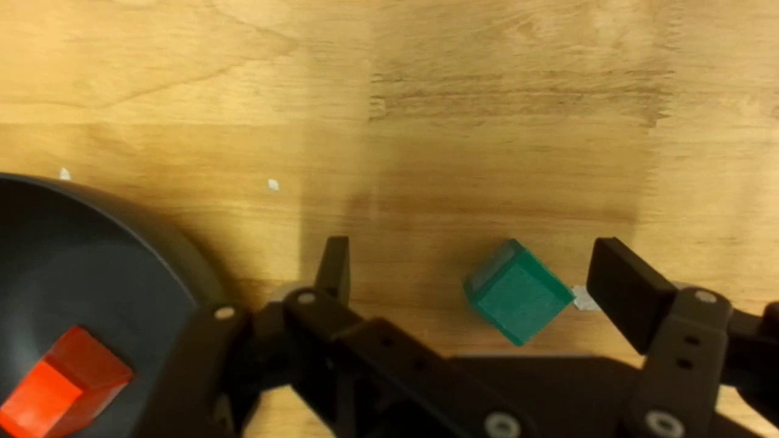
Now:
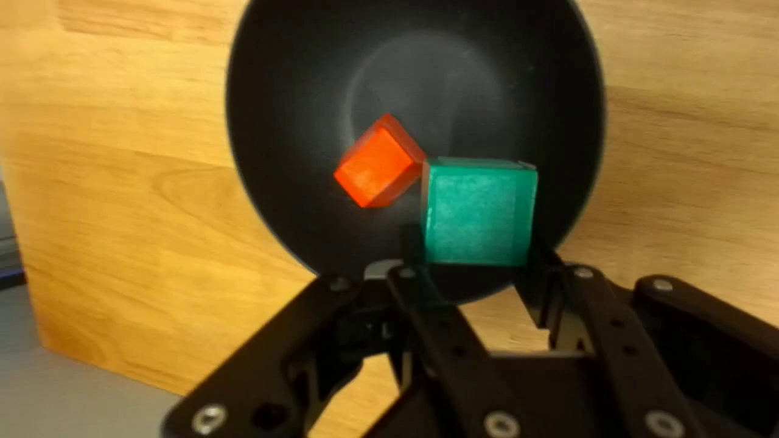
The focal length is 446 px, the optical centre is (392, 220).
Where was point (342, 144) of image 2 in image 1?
[23, 365]
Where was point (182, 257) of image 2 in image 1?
out of view
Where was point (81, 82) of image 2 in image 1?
out of view
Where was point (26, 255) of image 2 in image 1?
out of view
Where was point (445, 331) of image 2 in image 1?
on the gripper
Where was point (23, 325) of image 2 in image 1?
out of view
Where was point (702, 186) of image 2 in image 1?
hidden
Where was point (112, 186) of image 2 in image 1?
out of view
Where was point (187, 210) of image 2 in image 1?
out of view
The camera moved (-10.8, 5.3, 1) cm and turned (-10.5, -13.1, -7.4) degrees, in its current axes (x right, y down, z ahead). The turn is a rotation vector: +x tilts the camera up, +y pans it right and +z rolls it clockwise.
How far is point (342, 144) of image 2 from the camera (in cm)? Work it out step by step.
In image 1: (23, 365)
Lens distortion: small
Corrected for the turn = (23, 365) rotated by (10.5, 13.1, 7.4) degrees = (170, 231)
Shift in x = 170 - 342 = -172 px
Pixels from centre = 170 - 392 = -222 px
Depth = (focal length * move right - pixels from centre * move ahead) / shift = (446 * (-10.8) - (-222) * 1) / (-172) = (-4816.8 - (-222)) / (-172) = -4594.8 / (-172) = 26.7 cm
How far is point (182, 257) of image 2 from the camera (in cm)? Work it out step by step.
In image 1: out of view, so can't triangulate
Depth by eye ~ 35.3 cm
